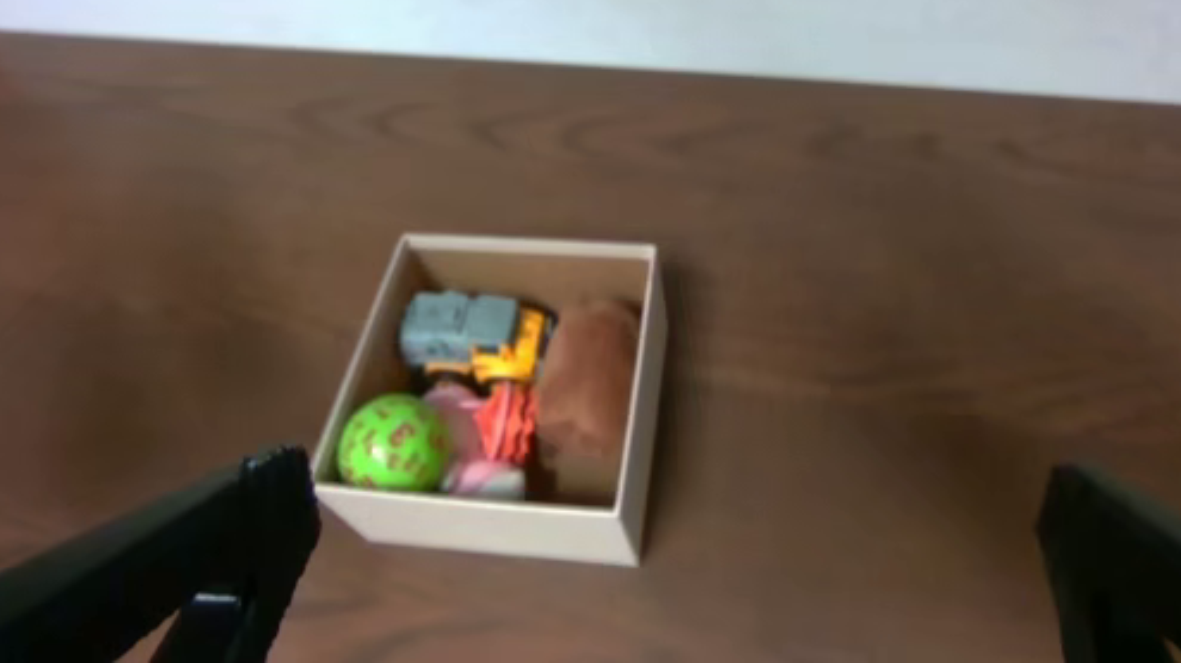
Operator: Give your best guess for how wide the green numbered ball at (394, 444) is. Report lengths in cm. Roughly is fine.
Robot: 6 centimeters
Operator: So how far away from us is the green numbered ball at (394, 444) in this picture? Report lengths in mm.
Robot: 455 millimeters
